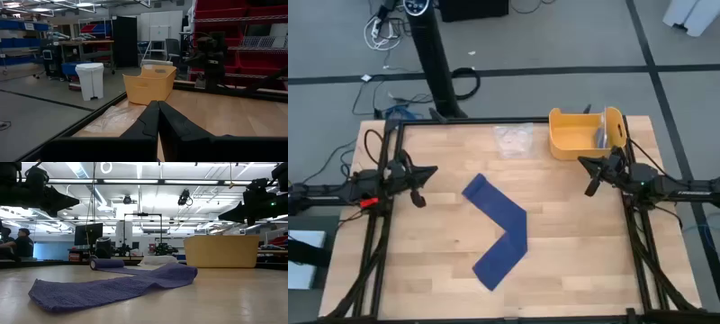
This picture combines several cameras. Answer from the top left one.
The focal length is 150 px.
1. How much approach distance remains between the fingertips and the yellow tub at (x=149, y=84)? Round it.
16 in or so.
